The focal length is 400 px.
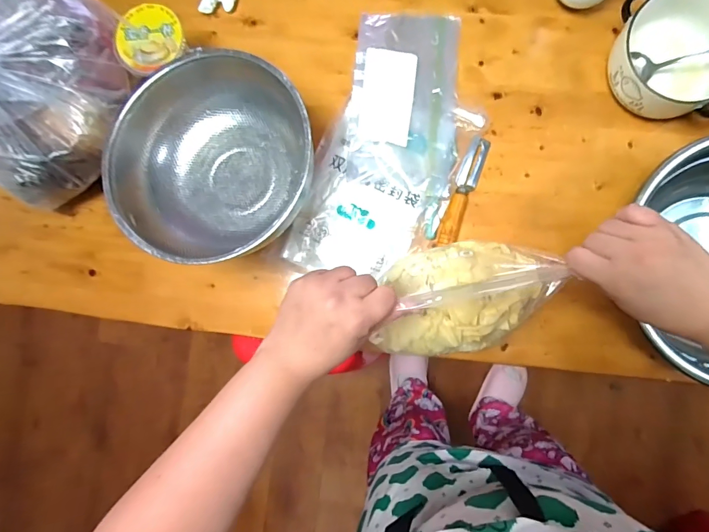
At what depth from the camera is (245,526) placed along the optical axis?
1383 mm

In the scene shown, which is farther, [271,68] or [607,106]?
[607,106]

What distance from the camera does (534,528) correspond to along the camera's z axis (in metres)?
0.330

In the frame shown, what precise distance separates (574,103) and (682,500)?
58.12 inches

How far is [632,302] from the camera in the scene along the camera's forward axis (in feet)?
1.028

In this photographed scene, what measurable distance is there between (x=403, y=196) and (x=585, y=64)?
1.066 ft

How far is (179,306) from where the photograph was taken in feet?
2.021

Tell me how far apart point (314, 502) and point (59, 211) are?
46.50 inches

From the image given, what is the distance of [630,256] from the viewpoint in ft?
0.997

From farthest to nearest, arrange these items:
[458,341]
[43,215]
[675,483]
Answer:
[675,483] → [43,215] → [458,341]

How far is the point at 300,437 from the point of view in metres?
1.412

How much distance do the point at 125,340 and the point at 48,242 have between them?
3.192 ft

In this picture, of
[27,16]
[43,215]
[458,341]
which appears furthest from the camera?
[43,215]

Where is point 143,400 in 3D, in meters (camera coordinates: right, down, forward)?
(-0.767, 0.493, 1.533)

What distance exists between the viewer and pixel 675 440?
1.242m

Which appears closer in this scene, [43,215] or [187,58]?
[187,58]

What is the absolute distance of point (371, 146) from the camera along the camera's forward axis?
532 millimetres

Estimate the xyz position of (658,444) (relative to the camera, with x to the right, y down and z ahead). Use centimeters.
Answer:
(101.4, 59.4, 124.3)

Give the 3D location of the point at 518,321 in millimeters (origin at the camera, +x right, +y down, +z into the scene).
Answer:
(187, 62, 435)

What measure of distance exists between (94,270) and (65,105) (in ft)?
0.781

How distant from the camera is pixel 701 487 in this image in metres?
1.242

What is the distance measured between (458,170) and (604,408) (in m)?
1.122
